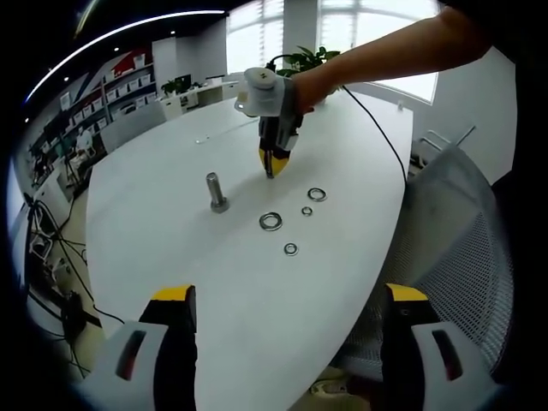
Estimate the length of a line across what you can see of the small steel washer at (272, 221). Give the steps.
Physical size ≈ 3.4 cm
Edges: (259, 221), (282, 221)
Size in the image = 282 - 259 = 23 px
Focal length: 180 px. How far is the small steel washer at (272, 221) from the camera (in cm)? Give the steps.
Depth = focal length × physical size / size in the image = 180 × 3.4 / 23 = 26.6 cm
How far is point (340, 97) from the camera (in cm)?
122.2
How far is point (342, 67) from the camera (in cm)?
19.9
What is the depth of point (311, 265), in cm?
22.6
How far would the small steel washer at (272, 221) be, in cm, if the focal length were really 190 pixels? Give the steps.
Depth = focal length × physical size / size in the image = 190 × 3.4 / 23 = 28.1 cm
